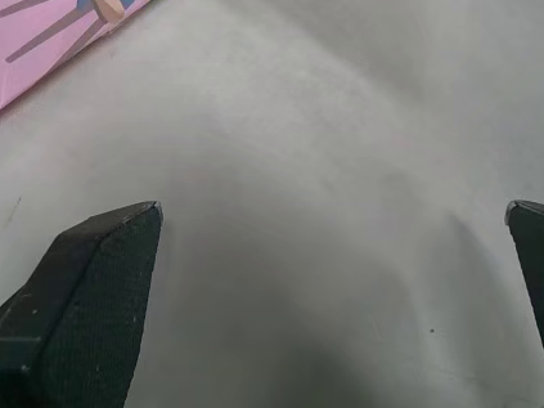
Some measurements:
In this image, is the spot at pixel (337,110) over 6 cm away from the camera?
Yes.
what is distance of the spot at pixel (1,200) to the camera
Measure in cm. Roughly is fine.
~11 cm.
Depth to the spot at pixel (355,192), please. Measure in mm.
~119 mm.
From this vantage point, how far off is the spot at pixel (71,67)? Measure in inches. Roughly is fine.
~5 in.
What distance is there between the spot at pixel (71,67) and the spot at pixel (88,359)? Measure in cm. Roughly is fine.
~9 cm.
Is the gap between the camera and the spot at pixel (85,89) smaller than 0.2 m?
Yes.
